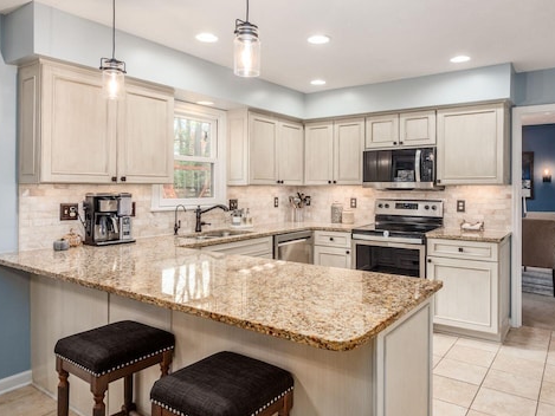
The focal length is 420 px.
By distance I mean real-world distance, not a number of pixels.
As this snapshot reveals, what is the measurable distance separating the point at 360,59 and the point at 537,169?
592cm

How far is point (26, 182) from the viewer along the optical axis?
2861 millimetres

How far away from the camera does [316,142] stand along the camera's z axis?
4.91 m

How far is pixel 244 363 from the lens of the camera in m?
1.58

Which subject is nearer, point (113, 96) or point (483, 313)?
point (113, 96)

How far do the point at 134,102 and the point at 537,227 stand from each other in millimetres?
4706

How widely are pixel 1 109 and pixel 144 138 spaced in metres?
0.90

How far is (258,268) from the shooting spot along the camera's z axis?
7.12 ft

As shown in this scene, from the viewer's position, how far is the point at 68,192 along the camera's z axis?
315 cm

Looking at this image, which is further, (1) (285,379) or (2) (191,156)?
(2) (191,156)

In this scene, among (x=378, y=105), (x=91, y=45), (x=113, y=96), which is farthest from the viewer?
(x=378, y=105)

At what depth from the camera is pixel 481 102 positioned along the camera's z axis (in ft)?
12.2

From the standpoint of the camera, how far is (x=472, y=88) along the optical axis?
373cm

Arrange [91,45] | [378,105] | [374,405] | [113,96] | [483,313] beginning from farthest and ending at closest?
[378,105], [483,313], [91,45], [113,96], [374,405]

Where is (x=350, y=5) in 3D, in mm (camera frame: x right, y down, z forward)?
(446, -1229, 2514)

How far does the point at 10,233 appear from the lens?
9.50 ft

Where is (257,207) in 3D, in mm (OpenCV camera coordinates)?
(-220, -9, 4817)

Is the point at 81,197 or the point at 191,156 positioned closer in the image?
the point at 81,197

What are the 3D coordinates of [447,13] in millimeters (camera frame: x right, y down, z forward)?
(1073, -1226, 2574)

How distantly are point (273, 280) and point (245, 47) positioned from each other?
1000 millimetres

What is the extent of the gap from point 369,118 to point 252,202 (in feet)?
5.17

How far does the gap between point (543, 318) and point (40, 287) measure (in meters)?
4.52

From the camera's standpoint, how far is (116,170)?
3.13 meters
